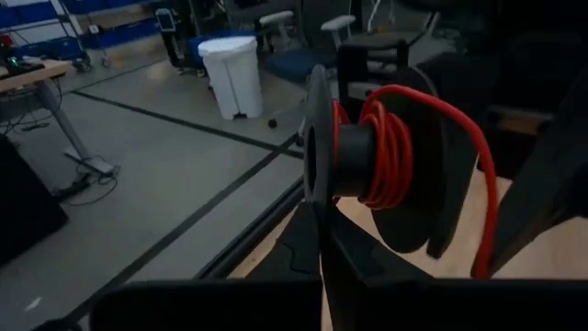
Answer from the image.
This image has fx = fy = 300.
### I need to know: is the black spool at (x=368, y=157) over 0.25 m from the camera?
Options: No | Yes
No

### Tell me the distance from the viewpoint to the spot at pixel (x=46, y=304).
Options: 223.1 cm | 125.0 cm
125.0 cm

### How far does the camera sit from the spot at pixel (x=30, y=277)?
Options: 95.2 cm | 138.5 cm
138.5 cm

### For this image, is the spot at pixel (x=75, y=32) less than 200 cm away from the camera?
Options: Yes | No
No

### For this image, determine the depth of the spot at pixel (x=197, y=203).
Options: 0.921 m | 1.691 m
1.691 m

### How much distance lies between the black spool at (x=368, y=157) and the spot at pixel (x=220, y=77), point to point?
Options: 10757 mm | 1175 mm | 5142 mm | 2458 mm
2458 mm

